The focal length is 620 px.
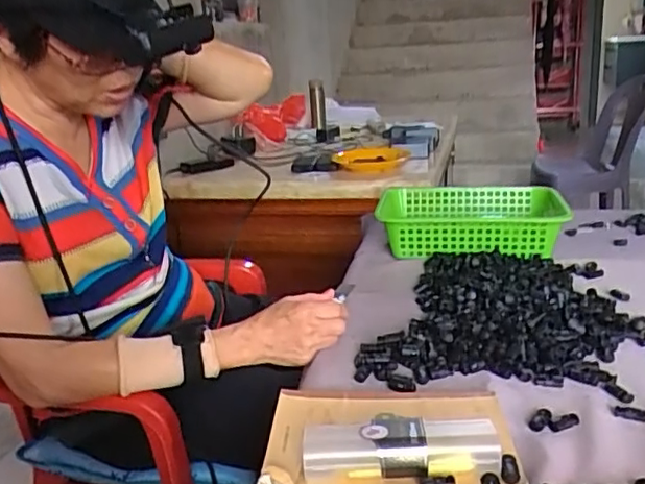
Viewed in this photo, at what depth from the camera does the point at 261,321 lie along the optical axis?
28.01 inches

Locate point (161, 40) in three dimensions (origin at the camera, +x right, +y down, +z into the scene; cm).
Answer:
(-15.6, -19.5, 60.3)

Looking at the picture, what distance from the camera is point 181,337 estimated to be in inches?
27.70

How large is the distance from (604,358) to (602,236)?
43.9 centimetres

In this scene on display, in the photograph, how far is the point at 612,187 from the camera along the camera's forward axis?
226.1 cm

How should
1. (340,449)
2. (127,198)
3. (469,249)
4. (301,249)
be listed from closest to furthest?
(340,449)
(127,198)
(469,249)
(301,249)

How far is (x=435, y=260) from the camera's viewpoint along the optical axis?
0.946 metres

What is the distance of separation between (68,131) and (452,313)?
1.702 ft

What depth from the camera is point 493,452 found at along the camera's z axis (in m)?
0.484

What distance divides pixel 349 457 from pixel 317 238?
1.295 metres

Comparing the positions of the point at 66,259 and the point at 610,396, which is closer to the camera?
the point at 610,396

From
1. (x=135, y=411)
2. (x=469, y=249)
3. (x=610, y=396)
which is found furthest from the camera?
(x=469, y=249)

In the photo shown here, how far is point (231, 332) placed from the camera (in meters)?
0.708

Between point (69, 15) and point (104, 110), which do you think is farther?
point (104, 110)

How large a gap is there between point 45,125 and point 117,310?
9.53 inches

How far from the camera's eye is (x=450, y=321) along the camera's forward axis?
0.715 m

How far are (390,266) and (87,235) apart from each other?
0.451 m

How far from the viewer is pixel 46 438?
82.6cm

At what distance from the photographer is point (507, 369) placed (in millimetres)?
652

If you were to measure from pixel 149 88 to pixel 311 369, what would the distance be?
433mm

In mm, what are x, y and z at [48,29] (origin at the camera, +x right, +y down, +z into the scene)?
(-279, -216, 635)

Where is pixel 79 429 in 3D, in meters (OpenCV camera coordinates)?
(-0.317, 0.245, 0.815)

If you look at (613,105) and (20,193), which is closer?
(20,193)
